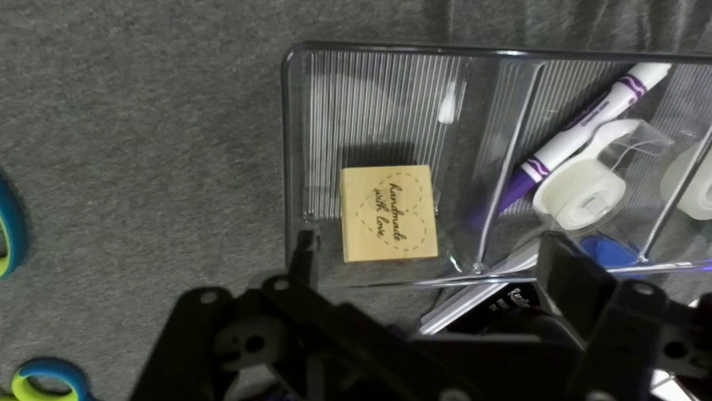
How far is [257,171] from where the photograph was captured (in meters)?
0.237

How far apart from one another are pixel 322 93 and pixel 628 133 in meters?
0.197

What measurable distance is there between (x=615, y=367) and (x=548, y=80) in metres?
0.198

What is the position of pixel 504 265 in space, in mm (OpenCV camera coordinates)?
(110, 47, 303)

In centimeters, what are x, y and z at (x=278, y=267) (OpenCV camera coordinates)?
(-5.2, 4.4, 27.6)

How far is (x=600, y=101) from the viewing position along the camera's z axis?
24.9 cm

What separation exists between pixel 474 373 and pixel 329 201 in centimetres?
17.9

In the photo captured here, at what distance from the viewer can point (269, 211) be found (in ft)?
0.826

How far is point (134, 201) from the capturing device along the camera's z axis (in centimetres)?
23.4

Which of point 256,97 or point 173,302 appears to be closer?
point 256,97

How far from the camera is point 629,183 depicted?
0.928 ft

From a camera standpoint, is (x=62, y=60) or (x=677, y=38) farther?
(x=677, y=38)

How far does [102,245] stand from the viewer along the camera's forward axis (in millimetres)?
244

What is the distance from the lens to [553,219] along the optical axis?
0.281m

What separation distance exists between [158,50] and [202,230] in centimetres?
10.6

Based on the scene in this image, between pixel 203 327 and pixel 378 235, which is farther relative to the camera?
pixel 378 235

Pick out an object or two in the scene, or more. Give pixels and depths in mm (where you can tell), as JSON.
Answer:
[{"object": "purple marker", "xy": [595, 120], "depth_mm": 253}, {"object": "clear case", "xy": [411, 51]}, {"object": "white tape roll", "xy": [589, 195], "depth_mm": 269}]

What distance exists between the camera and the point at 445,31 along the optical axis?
0.213 m
